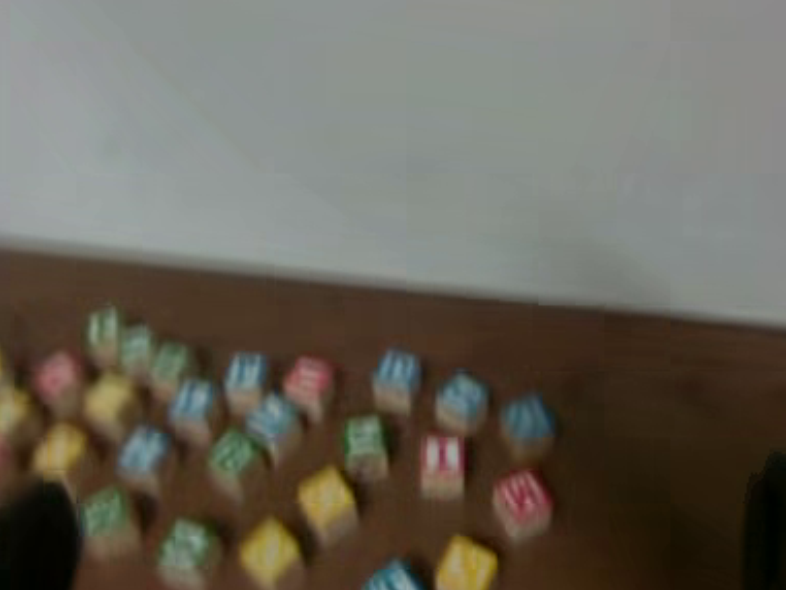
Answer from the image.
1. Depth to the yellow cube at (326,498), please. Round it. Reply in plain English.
It's roughly 46 centimeters from the lens.
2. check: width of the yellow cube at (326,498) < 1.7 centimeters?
no
